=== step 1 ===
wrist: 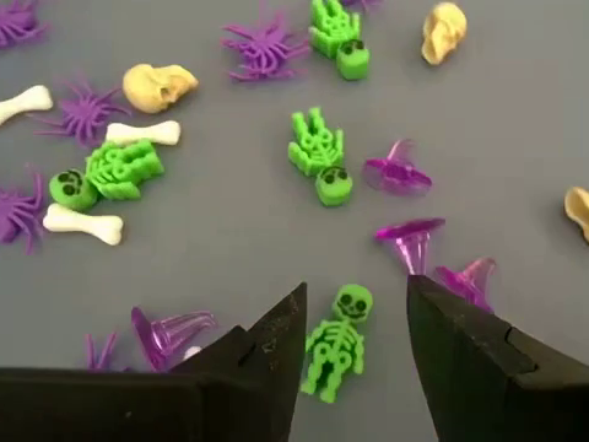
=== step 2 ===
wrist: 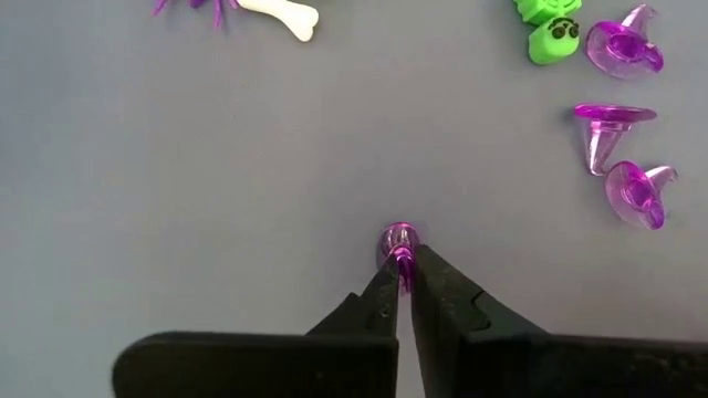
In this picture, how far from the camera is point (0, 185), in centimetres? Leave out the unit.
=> 11.0
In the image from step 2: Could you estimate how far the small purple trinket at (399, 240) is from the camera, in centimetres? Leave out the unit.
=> 11.5
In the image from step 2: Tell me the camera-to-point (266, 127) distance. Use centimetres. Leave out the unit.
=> 11.1
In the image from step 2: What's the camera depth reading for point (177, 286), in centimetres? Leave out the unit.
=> 11.4
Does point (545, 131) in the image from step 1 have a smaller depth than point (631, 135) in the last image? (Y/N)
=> N
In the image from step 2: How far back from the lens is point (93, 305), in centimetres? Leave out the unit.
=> 11.4
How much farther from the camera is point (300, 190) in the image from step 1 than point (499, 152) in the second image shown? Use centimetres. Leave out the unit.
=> 2.5
